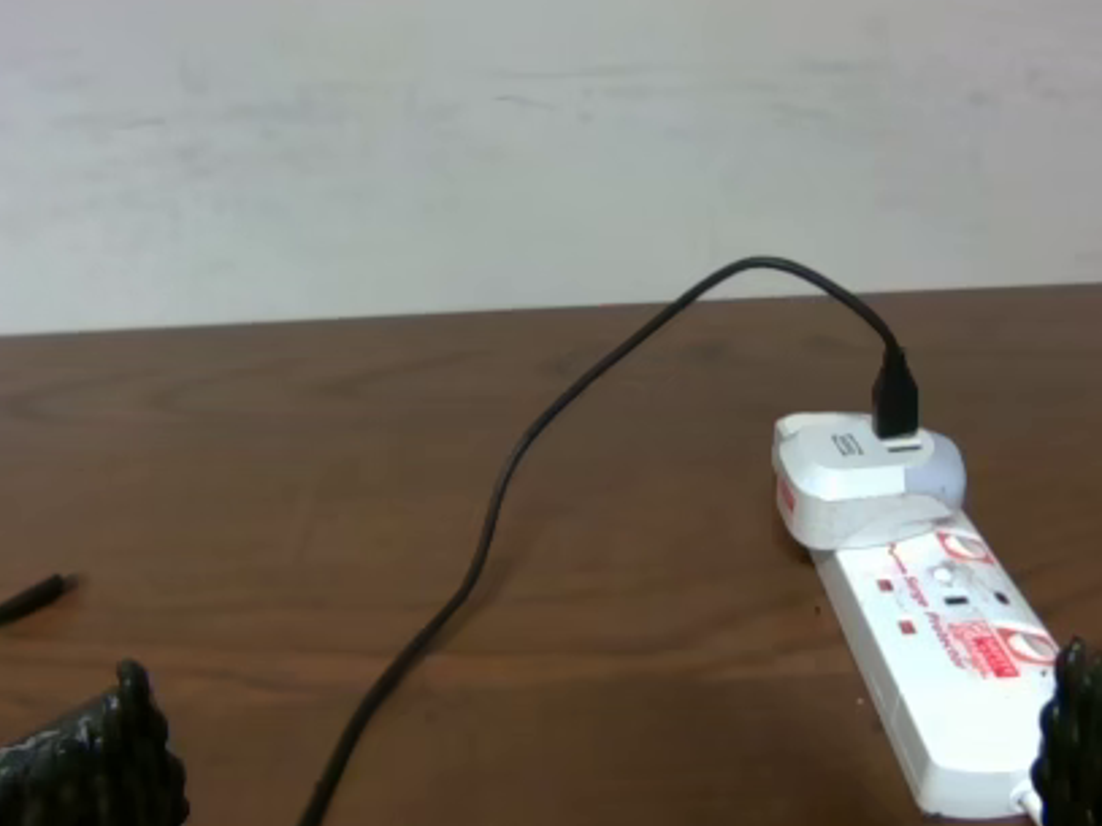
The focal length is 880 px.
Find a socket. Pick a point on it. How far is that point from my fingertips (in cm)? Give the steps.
Where the fingertips would meet: pixel (588, 762), depth ≈ 9.5 cm
Socket: pixel (940, 635), depth ≈ 29.9 cm
Forward = object depth − fingertip depth = 29.9 − 9.5 = 20.4 cm
Right of the fingertips ≈ 12.0 cm
Down from the fingertips ≈ 3.2 cm
Distance = √(forward² + right² + down²) = √(20.4² + 12.0² + 3.2²) = 23.9 cm
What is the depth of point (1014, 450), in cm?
44.1
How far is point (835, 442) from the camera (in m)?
0.347
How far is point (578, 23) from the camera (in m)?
0.527
